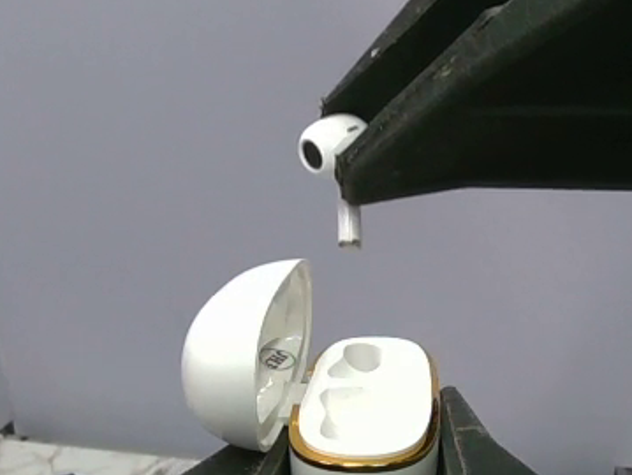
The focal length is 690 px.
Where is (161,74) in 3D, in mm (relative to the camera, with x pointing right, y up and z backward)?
(-152, 161, -737)

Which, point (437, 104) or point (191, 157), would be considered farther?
point (191, 157)

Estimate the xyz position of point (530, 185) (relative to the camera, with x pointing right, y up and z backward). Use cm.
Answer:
(5.2, 1.3, -16.4)

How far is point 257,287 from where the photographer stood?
0.11 m

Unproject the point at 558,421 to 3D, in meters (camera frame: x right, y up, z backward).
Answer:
(0.262, -0.198, -0.705)

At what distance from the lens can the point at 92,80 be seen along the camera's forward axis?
29.89 inches

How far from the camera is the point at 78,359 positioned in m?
0.86

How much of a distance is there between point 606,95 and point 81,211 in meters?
0.73

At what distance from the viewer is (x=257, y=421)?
0.10 m

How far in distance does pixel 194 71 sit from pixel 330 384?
25.68 inches

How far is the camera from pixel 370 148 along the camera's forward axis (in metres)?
0.16

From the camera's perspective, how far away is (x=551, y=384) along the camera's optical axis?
0.70 meters

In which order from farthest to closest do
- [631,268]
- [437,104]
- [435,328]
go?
[435,328]
[631,268]
[437,104]

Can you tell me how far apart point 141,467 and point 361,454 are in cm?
74.7

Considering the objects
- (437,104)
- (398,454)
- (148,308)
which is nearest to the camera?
(398,454)

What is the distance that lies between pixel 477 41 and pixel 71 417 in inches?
33.74

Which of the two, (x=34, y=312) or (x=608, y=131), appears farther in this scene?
(x=34, y=312)

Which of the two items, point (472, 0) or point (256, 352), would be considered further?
point (472, 0)

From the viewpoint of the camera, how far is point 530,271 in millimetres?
677

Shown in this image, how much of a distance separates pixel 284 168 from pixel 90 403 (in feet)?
1.30

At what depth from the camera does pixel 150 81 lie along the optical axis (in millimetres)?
742

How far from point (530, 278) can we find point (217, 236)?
334mm

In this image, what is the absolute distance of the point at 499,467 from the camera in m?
0.09
